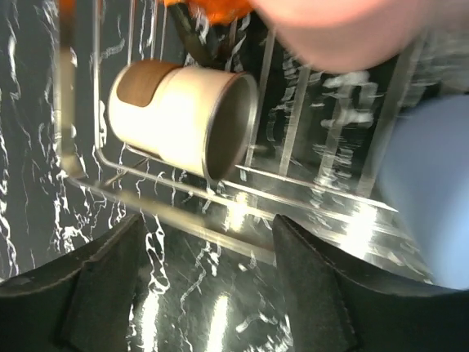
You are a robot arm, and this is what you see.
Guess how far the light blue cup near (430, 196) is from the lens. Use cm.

Somewhere near 11.2 cm.

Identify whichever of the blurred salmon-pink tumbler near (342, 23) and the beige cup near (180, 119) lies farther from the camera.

The farther one is the beige cup.

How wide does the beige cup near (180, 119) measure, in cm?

6.7 cm

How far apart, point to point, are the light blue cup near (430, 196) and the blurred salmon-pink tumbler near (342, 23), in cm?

It comes to 6.7 cm.

